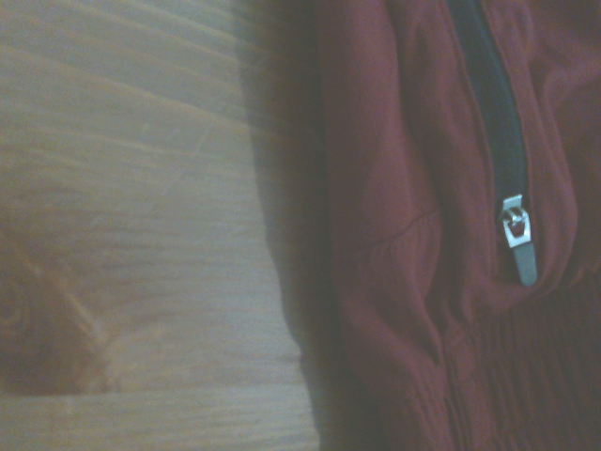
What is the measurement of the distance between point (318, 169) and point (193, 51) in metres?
0.038

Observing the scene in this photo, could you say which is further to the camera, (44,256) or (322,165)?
(322,165)

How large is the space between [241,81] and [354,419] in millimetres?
85

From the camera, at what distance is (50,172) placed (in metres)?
0.102

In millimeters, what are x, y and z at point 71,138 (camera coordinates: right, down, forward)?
(-41, -17, 104)

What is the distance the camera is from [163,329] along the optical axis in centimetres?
11.4

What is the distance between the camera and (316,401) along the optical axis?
134 millimetres

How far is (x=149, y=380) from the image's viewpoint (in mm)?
112

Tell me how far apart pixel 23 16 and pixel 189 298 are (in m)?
0.060

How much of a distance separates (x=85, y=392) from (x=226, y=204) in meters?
0.046

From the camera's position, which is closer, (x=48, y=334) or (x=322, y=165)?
(x=48, y=334)

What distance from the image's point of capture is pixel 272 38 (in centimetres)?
12.8

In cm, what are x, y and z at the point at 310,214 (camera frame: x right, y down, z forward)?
(0.3, -0.4, 13.3)

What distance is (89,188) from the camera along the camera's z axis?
0.106 metres

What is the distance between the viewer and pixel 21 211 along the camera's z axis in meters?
0.100

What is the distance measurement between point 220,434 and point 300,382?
0.85 inches

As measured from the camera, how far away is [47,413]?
0.102 m

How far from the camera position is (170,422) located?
0.114m

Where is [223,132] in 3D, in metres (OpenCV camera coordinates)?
(-0.016, -0.021, 0.121)

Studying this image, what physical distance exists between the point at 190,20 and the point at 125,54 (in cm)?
1.6
